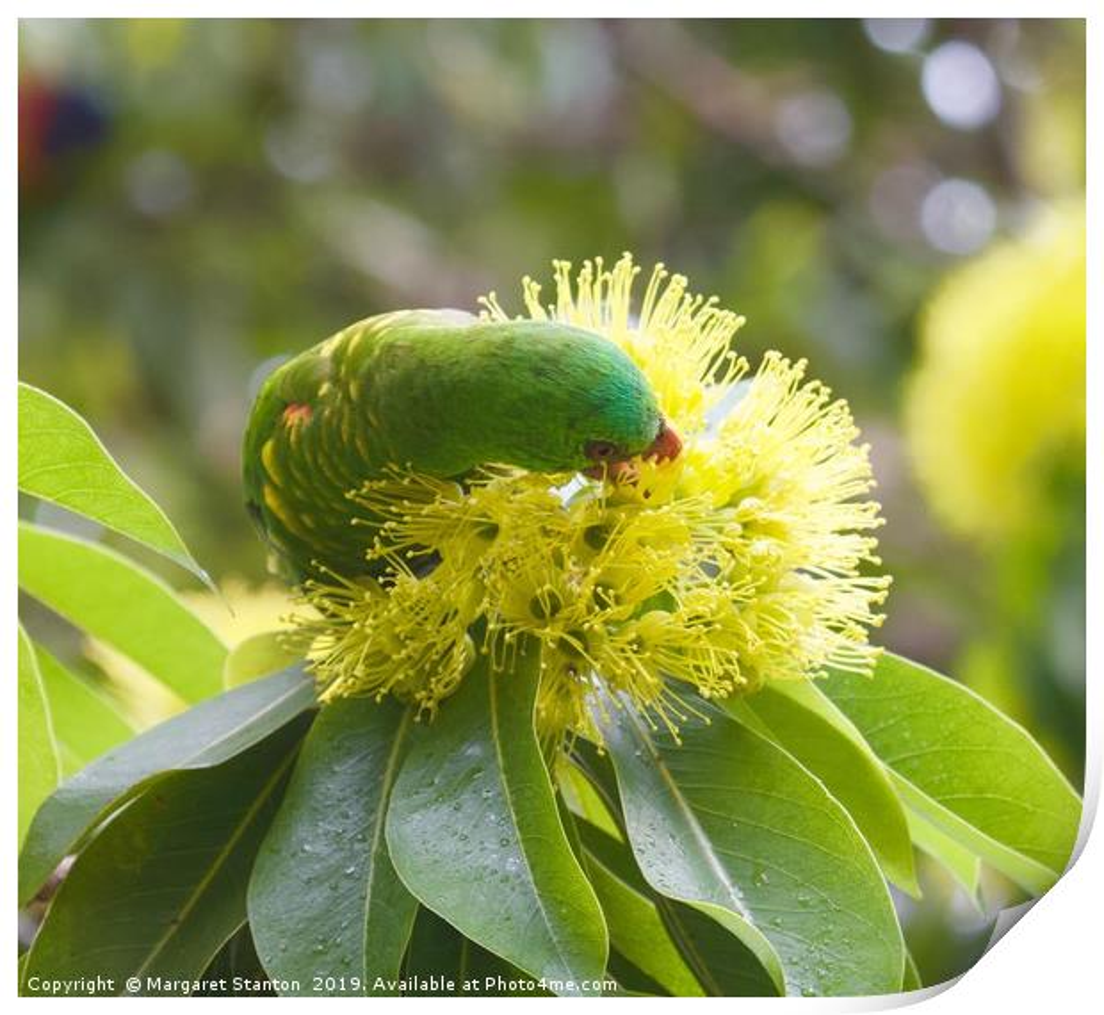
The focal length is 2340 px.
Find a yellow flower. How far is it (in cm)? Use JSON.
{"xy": [631, 549], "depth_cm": 64.4}
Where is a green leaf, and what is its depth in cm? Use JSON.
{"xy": [494, 834], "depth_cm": 62.5}
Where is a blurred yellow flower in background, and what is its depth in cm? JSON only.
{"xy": [1005, 381], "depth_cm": 100.8}
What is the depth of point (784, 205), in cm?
147.1
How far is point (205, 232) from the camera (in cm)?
123.7
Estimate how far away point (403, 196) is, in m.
1.486
